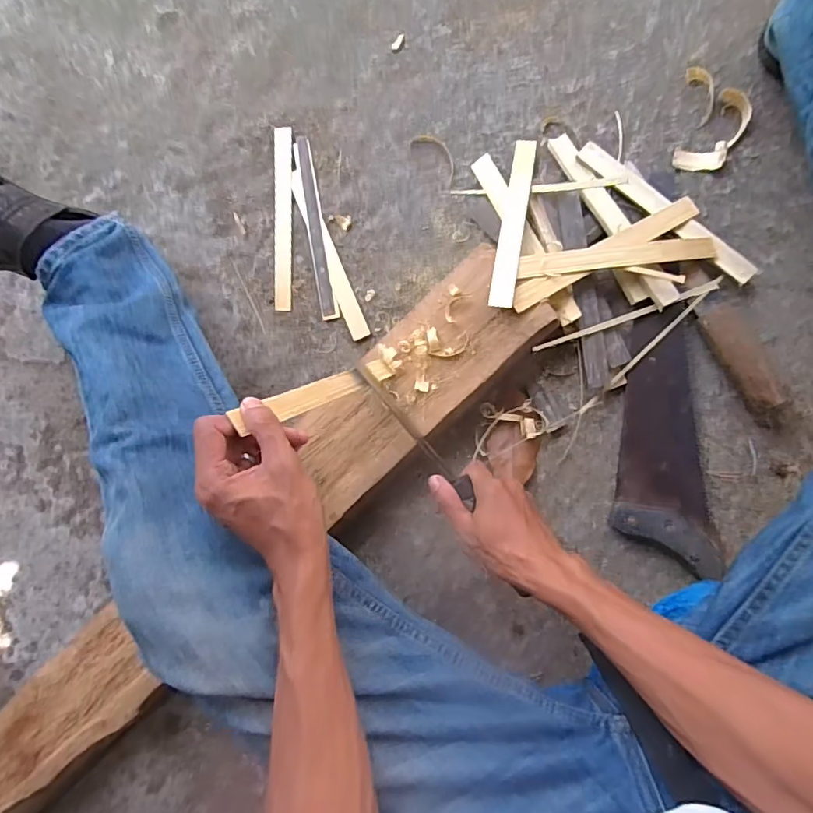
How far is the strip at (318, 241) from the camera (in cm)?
64.6
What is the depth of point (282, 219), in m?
0.651
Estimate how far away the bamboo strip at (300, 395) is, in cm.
47.2
